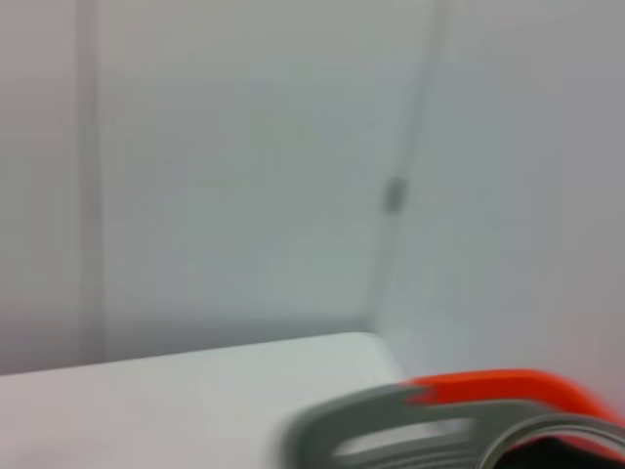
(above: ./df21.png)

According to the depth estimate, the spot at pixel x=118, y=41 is 57.9 cm from the camera.
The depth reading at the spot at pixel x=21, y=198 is 63.6 cm.
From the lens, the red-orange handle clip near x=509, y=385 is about 46.9 cm away.
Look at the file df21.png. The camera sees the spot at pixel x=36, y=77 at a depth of 57.9 cm.
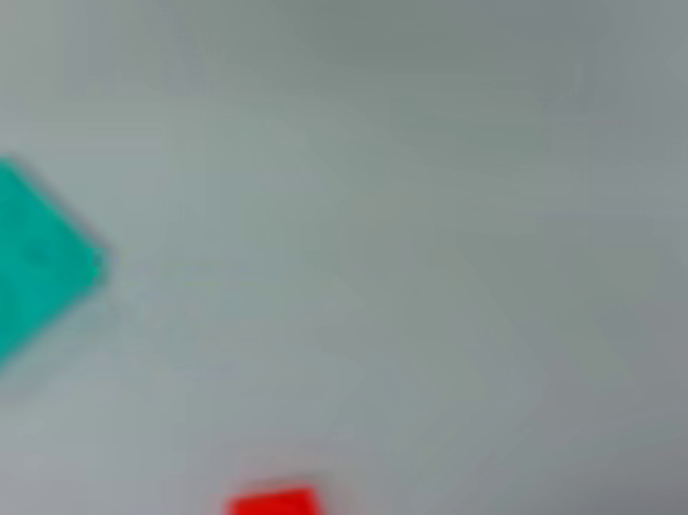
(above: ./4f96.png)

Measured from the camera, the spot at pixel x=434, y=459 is 26.6 cm away.
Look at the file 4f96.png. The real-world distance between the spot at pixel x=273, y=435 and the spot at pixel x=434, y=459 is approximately 3.0 cm.
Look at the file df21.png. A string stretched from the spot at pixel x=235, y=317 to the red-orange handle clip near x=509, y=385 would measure 41.1 cm.
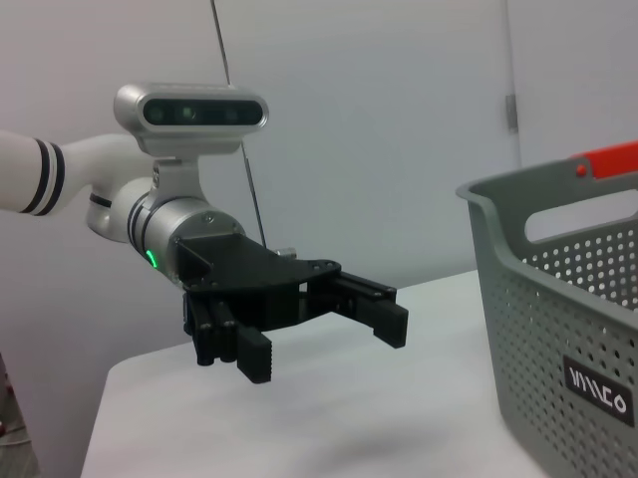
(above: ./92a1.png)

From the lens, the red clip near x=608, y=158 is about 50.2 cm away.
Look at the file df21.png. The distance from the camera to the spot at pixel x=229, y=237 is 72.2 cm.
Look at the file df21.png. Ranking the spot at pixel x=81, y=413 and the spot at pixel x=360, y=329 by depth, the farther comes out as the spot at pixel x=360, y=329.
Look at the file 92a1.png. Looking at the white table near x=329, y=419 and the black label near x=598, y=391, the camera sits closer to the black label.
